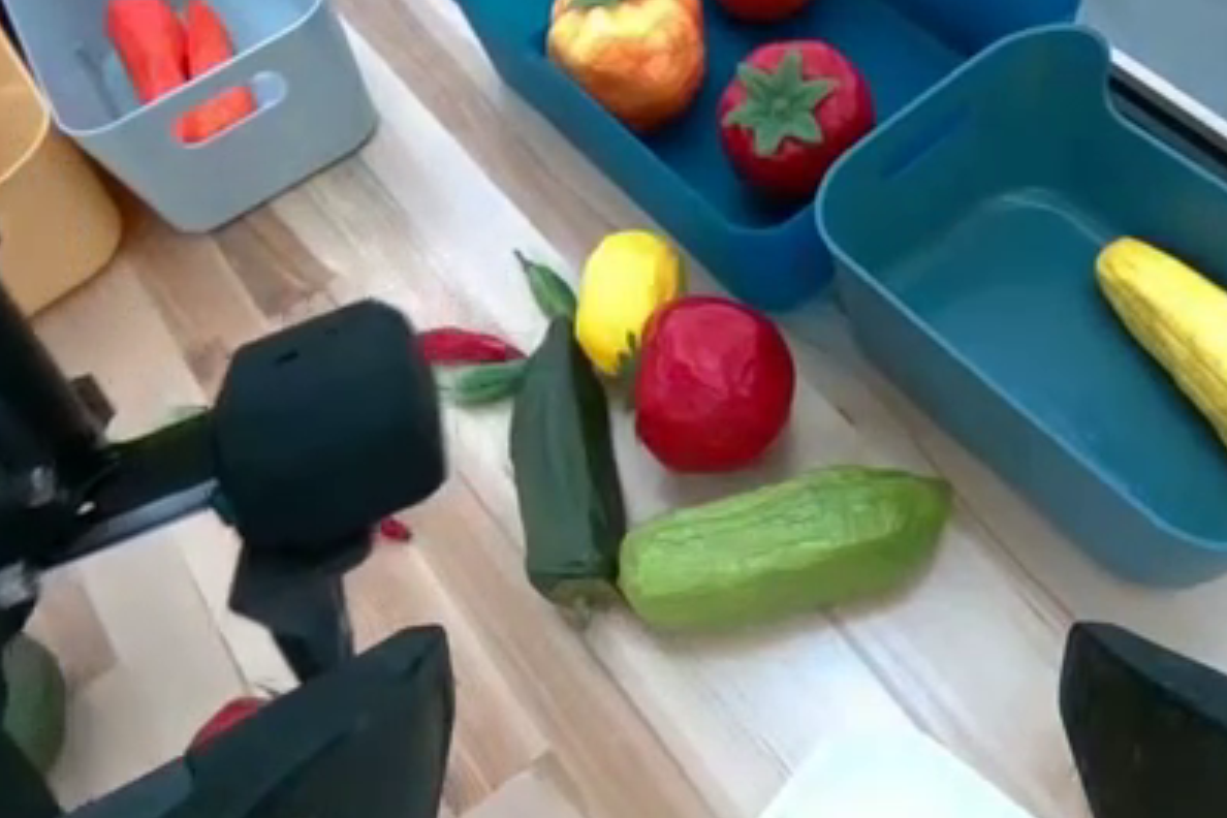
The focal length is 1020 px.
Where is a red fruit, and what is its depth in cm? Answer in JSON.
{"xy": [711, 376], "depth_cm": 37.4}
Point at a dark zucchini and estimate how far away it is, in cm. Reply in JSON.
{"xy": [562, 422], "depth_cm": 41.2}
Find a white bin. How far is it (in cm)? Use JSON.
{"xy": [209, 181], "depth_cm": 50.1}
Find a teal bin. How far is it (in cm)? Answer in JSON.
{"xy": [980, 199], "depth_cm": 44.6}
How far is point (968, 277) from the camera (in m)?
0.438
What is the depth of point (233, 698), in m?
0.414
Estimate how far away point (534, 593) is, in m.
0.413
